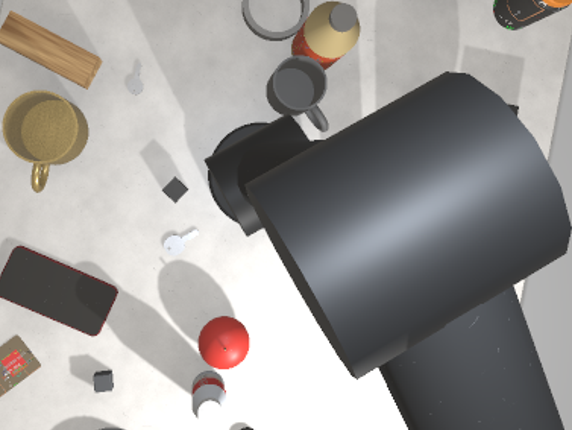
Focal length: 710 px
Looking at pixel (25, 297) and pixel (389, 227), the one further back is pixel (25, 297).
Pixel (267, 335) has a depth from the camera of 100.0 cm.
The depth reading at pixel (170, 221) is 97.5 cm.
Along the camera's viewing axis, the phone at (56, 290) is 95.3 cm out.
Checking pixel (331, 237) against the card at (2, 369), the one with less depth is pixel (331, 237).
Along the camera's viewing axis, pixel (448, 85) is 33.7 cm out.
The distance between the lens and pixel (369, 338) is 31.5 cm.
